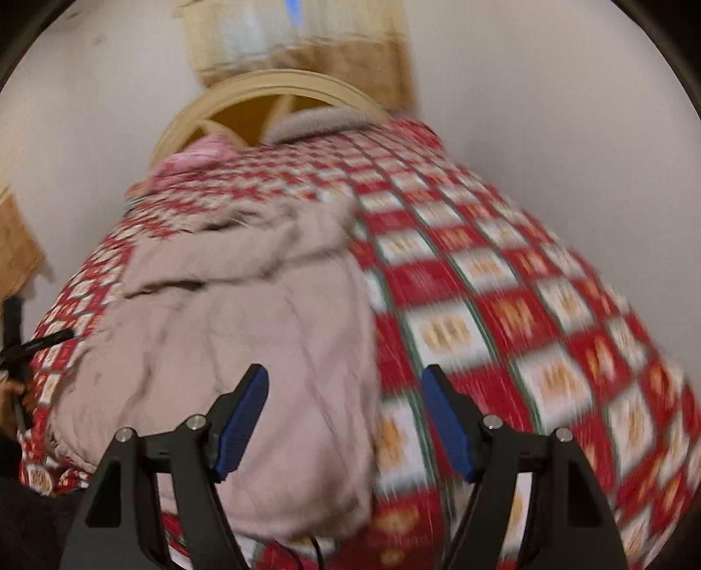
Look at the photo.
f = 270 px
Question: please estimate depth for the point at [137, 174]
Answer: 1.383 m

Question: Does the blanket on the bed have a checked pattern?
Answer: Yes, the blanket on the bed has a checked pattern.

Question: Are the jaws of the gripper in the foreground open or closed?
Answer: The jaws of the foreground gripper are open.

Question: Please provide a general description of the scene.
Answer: The photo shows a bedroom in which a bed is covered with a red and white checked blanket, with a beige, soft-looking garment or cloth spread over part of it. A curved headboard, pillows and a curtain are visible at the far end. A gripper with blue pads is in the foreground, and part of another dark device is visible near a hand at the left edge.

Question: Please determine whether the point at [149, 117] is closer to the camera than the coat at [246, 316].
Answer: no

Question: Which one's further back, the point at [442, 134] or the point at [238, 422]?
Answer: the point at [442, 134]

